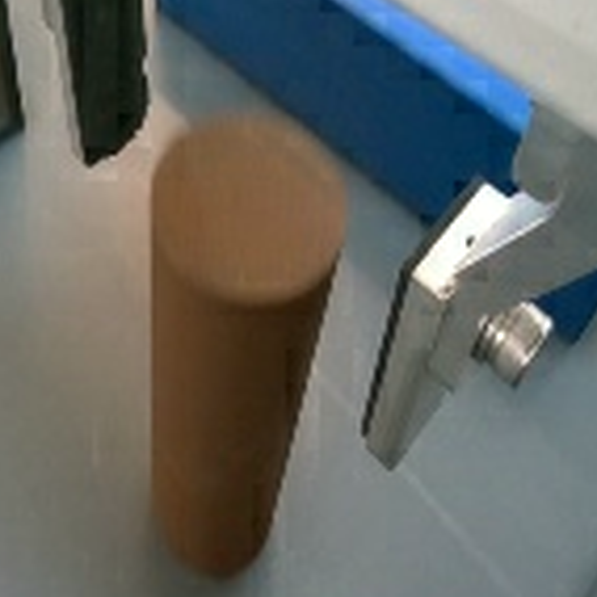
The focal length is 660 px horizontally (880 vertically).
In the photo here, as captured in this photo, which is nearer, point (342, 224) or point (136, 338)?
point (342, 224)

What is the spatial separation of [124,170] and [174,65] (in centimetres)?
5.9

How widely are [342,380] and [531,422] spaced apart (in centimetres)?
6.9

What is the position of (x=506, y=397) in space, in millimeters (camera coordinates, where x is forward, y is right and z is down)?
(251, 75, 28)

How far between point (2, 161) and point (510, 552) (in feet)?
0.738

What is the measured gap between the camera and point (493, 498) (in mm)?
229

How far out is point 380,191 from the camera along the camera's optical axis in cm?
29.4

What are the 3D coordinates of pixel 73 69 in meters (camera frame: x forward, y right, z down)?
(0.137, -0.047, -0.036)

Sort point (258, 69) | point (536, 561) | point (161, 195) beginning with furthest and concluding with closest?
point (258, 69)
point (536, 561)
point (161, 195)

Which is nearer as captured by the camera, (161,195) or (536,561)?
(161,195)

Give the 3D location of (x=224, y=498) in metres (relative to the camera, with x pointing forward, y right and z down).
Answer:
(0.168, -0.019, 0.039)

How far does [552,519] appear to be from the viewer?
0.751 ft

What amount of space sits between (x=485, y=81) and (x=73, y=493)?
0.183 metres

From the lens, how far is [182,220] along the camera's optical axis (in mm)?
128

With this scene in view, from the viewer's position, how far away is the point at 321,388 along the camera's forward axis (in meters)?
0.238

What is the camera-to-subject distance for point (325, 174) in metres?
0.141

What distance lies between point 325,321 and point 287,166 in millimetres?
117

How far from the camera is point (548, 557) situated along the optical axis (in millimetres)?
222

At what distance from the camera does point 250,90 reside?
1.031 ft

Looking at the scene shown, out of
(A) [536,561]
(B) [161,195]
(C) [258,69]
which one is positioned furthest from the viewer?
(C) [258,69]

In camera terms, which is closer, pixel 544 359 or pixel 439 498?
pixel 439 498

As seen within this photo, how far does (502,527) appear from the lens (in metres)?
0.224

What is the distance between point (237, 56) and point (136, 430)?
6.17 inches
